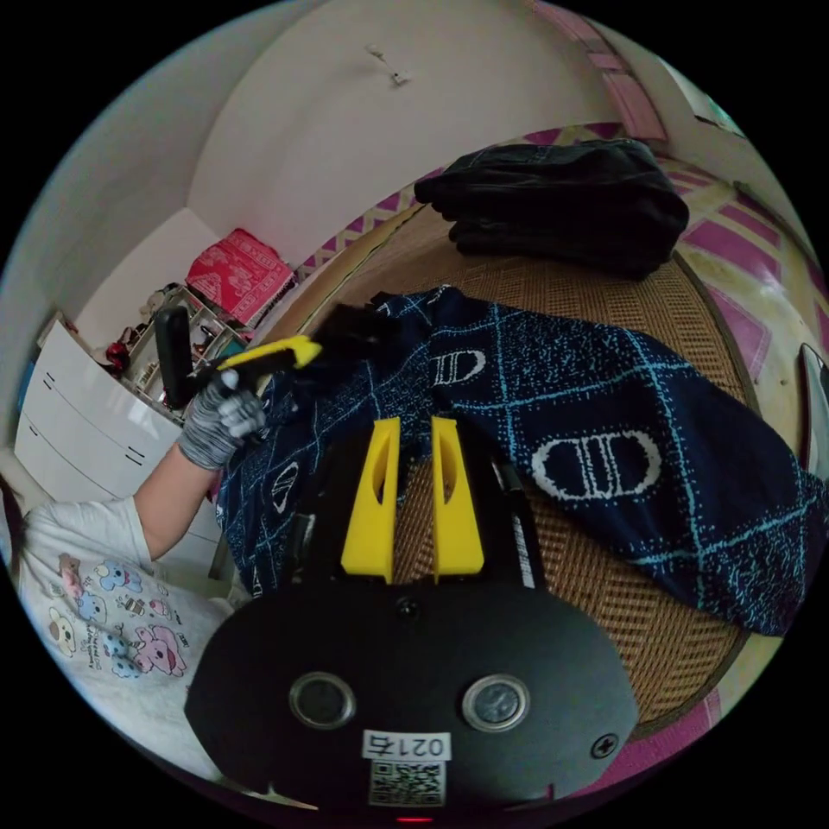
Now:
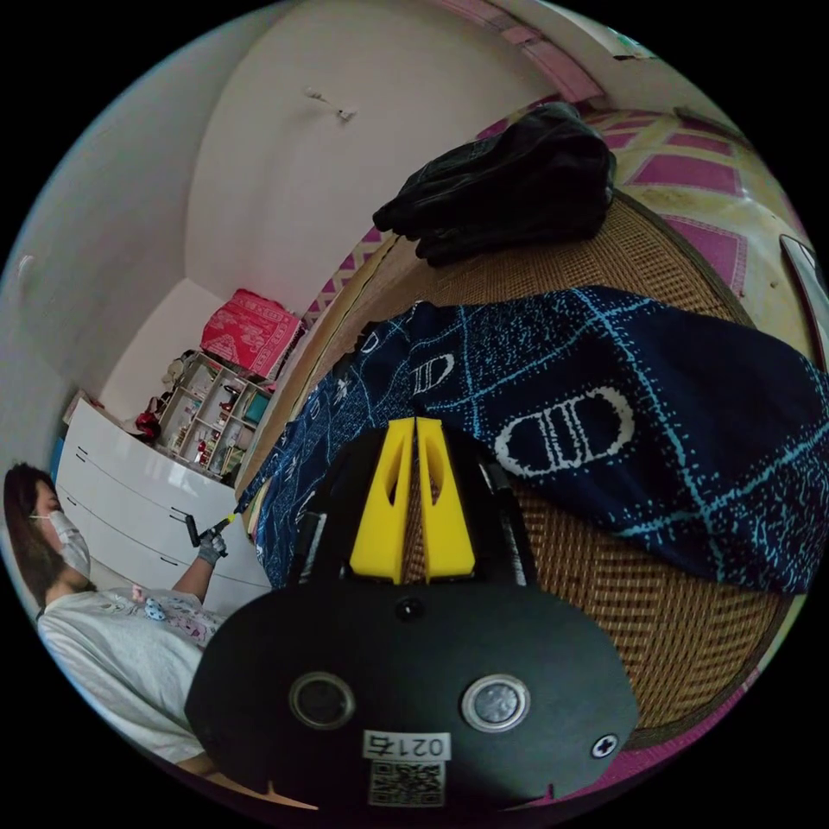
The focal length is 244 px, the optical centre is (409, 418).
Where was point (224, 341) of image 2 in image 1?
[211, 279]
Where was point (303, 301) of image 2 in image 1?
[300, 254]
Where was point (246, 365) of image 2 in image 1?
[228, 308]
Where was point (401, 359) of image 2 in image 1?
[419, 342]
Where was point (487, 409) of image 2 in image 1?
[522, 422]
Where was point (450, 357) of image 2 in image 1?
[480, 355]
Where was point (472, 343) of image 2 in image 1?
[508, 347]
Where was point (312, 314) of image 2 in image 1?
[306, 269]
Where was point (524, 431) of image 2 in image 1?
[562, 454]
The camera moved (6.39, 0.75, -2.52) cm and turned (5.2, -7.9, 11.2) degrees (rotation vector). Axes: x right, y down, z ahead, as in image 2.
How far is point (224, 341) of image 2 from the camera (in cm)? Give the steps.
In image 1: (211, 279)
Lens distortion: too large to triangulate
Estimated depth ≈ 281.1 cm
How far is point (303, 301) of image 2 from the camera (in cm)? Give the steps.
In image 1: (300, 254)
Lens distortion: too large to triangulate
Estimated depth ≈ 311.3 cm
